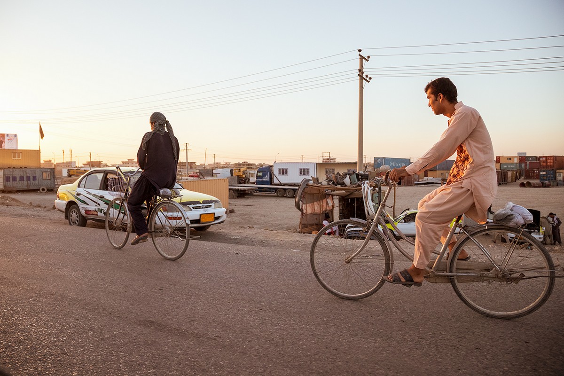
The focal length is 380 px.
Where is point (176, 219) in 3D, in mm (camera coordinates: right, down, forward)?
(-1364, 406, 4965)

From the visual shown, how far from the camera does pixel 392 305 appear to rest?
3.33 metres

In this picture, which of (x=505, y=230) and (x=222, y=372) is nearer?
(x=222, y=372)

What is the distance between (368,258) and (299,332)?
997mm

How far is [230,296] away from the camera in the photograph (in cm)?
361

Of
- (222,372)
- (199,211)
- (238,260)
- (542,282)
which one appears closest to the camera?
(222,372)

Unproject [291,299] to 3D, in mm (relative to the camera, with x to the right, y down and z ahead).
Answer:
(89, 1022, 3518)

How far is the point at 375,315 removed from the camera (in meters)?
3.13

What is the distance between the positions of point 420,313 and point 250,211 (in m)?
19.9

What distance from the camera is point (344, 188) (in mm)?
9875

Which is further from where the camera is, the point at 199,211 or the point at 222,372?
the point at 199,211

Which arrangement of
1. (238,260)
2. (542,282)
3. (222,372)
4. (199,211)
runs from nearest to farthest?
(222,372) < (542,282) < (238,260) < (199,211)

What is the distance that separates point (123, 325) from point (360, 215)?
875cm

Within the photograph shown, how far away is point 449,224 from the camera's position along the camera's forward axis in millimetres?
3096

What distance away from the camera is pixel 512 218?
290 cm

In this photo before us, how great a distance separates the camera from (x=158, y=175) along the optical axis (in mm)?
5180

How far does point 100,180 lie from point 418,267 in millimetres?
8229

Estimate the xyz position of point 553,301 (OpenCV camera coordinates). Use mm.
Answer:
(2377, 998, 3350)

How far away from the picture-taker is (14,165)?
127 ft

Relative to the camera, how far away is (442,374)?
2.24 metres

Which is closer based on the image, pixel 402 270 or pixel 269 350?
pixel 269 350

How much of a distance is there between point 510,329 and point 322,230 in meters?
1.64

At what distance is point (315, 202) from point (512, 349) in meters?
8.93
